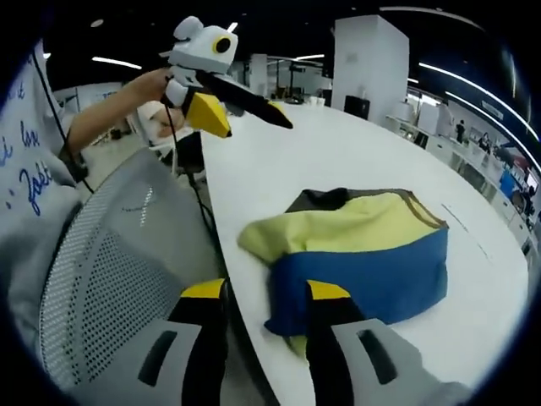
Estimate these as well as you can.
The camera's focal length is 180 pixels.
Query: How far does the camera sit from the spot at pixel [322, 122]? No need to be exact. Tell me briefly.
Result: Roughly 88 centimeters.
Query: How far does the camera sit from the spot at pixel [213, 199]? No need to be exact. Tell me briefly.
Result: Roughly 34 centimeters.
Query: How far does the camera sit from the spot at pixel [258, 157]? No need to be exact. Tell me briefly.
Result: Roughly 48 centimeters.
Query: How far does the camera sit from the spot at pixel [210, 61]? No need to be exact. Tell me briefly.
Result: Roughly 16 centimeters.
